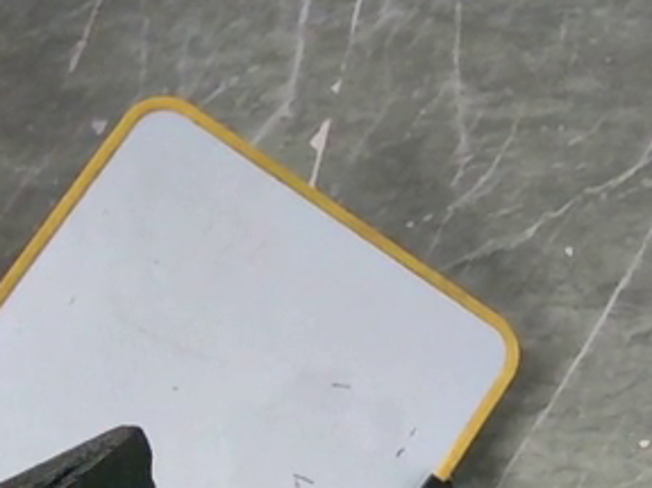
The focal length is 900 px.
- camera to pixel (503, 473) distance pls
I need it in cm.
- around 41.1 centimeters
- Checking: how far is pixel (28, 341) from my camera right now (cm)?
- around 40.5 centimeters
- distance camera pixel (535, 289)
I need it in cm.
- around 44.7 centimeters
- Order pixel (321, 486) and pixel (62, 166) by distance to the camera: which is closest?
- pixel (321, 486)
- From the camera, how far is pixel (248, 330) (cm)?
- around 40.8 centimeters
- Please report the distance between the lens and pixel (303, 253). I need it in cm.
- around 41.4 centimeters
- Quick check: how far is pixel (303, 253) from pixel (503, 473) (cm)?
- around 14.0 centimeters
